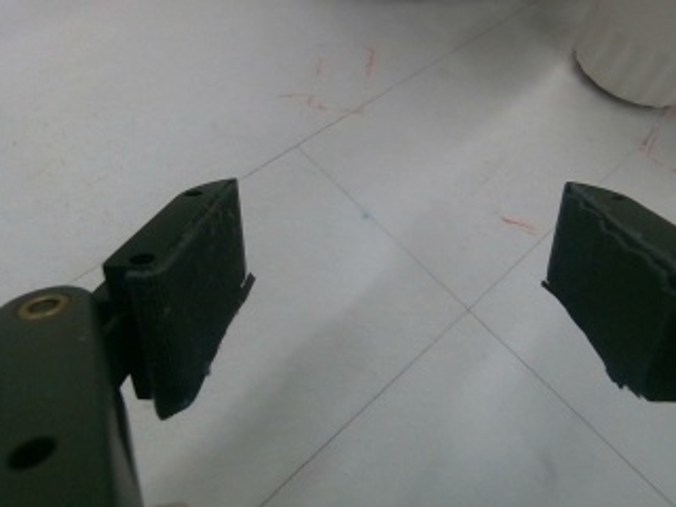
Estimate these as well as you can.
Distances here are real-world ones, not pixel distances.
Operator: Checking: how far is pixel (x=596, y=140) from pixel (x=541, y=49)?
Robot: approx 2.3 inches
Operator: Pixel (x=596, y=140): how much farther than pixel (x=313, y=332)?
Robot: by 1.7 inches
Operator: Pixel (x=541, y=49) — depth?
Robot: It's about 8.6 inches away.
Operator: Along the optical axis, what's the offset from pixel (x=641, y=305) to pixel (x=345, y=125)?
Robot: About 4.5 inches further away.
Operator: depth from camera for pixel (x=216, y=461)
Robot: It's 5.1 inches away.
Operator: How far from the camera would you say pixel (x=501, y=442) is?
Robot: Pixel (x=501, y=442) sits about 5.2 inches away.
